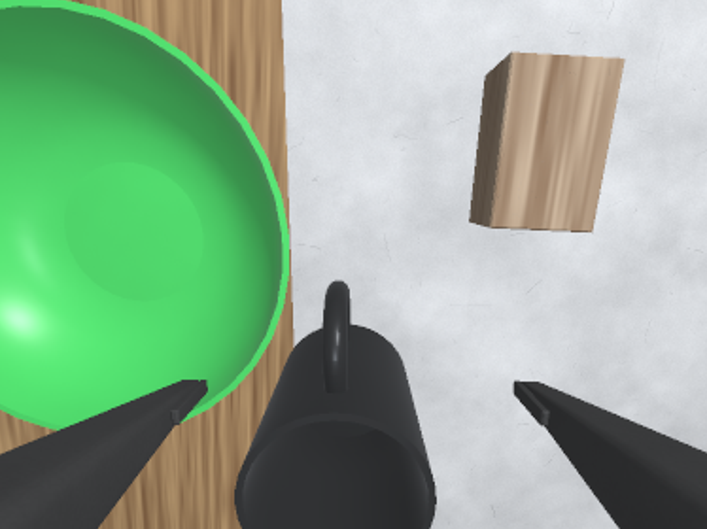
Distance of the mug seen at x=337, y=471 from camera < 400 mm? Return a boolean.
true

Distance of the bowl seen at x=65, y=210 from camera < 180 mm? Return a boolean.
false

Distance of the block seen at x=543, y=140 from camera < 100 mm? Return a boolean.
false

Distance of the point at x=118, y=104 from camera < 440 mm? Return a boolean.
true

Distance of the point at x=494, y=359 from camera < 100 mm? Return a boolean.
false

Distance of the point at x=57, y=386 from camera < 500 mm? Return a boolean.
true

